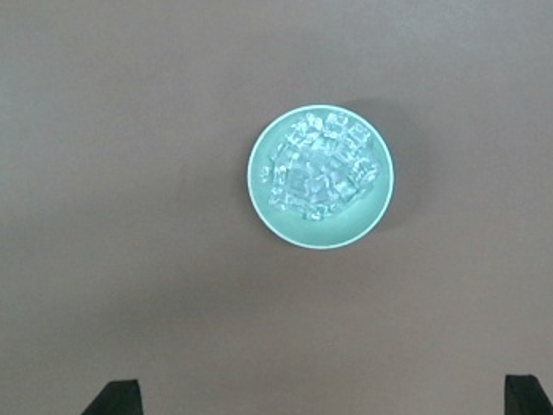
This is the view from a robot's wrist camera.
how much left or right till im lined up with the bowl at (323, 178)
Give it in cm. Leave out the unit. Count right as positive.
-2.5
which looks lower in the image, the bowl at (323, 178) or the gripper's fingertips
the gripper's fingertips
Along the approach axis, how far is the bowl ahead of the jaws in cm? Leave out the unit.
43.5
